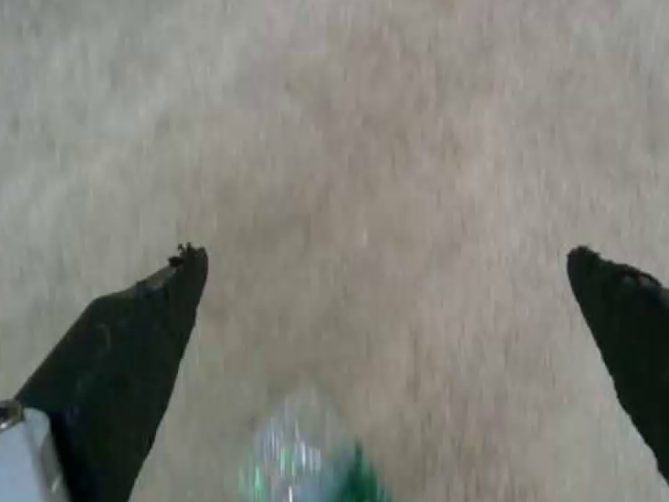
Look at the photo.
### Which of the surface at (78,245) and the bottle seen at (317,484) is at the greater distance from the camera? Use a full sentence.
Of the surface at (78,245) and the bottle seen at (317,484), the more distant from the viewpoint is the surface at (78,245).

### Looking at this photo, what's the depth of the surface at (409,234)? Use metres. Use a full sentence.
Looking through the camera, the surface at (409,234) is about 0.288 metres away.

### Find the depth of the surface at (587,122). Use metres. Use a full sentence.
Along the camera's viewing axis, the surface at (587,122) is 0.326 metres out.

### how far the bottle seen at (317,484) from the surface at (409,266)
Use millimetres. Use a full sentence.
A straight line from the bottle seen at (317,484) to the surface at (409,266) would be 129 millimetres long.

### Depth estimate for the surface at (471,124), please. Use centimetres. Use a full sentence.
The z-distance from the camera to the surface at (471,124) is 31.6 centimetres.

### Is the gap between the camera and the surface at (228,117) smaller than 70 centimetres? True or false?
True

